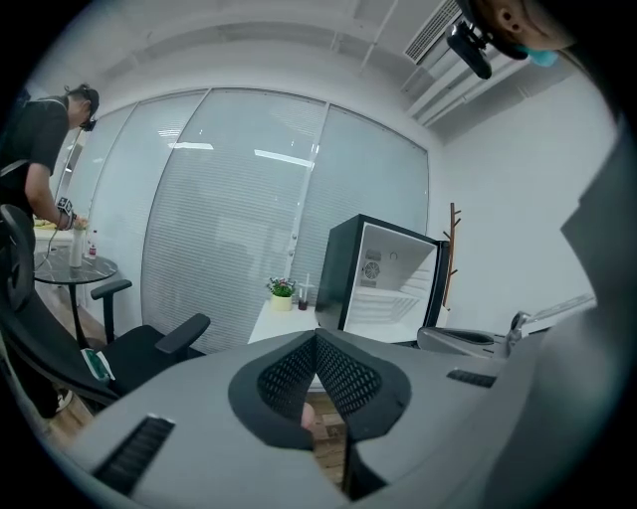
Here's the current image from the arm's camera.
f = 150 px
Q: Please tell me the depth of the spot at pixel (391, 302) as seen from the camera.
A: 73.6 cm.
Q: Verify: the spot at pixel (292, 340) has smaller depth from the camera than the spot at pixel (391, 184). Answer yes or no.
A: Yes.
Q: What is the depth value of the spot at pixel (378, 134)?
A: 105.6 cm.
